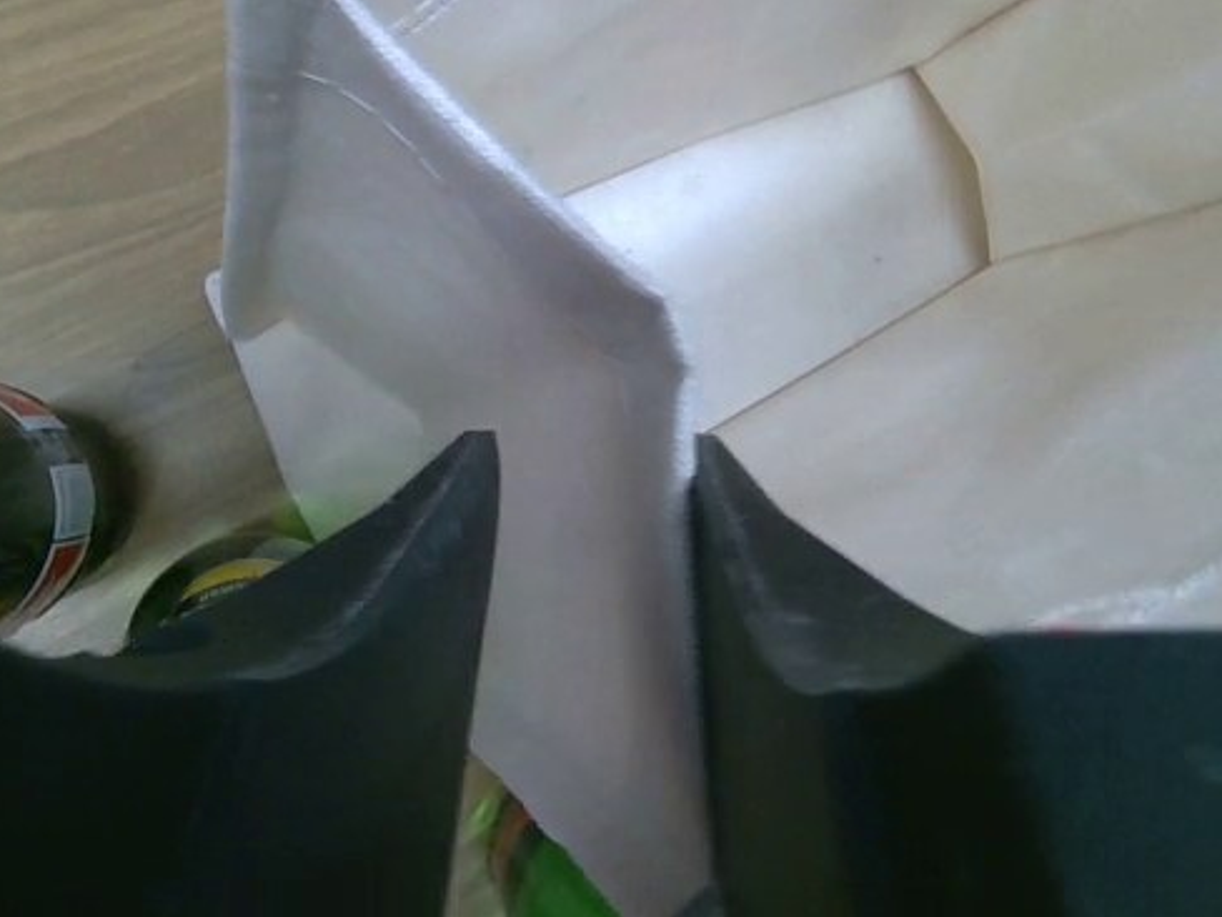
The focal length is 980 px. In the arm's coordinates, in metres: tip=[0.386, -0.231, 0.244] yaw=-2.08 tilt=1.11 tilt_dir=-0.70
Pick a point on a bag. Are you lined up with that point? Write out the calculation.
Bag: at (937, 131)
Where the gripper would land if it went straight down: (588, 453)
Error right in the image ≈ 0.249 m
Error up in the image ≈ 0.176 m
Image right, in the arm's axes = (cos(yaw), sin(yaw)) = (cos(-2.08), sin(-2.08)) = (-0.487, -0.873)
Image up, in the arm's axes = (-sin(yaw), cos(yaw)) = (0.873, -0.487)
Move = error right * image right + error up * image up = 0.249 * (-0.487, -0.873) + 0.176 * (0.873, -0.487) = (0.032, -0.303) m
Goal = tip + move = (0.386, -0.231) + (0.032, -0.303) = (0.418, -0.534) m
Length of the move = sqrt(0.032^2 + (-0.303)^2) = 0.305 m
Lined up (within 0.02 m)? 0.305 >= 0.02, so no
